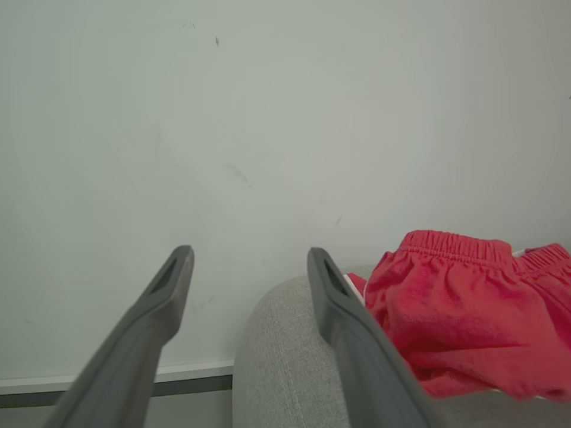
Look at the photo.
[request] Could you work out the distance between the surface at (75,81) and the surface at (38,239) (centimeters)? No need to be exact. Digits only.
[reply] 22
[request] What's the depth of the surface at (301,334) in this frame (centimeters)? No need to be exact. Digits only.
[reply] 25
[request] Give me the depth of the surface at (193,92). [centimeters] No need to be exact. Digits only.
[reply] 37
